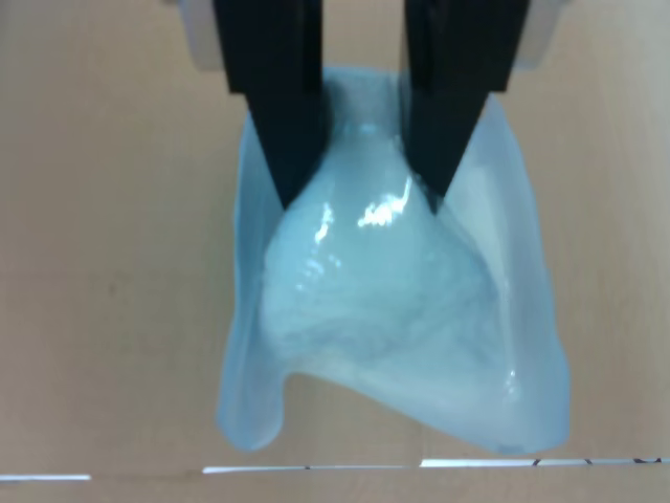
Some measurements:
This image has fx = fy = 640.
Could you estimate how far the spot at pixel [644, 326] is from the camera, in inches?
I'd say 11 in.
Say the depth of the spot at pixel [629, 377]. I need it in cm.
It's roughly 26 cm from the lens.
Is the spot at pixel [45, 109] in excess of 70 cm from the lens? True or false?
False.
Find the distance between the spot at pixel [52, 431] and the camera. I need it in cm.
Somewhere near 24 cm.
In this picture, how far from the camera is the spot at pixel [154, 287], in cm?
I'd say 26 cm.
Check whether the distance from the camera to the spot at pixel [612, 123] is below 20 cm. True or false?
False.
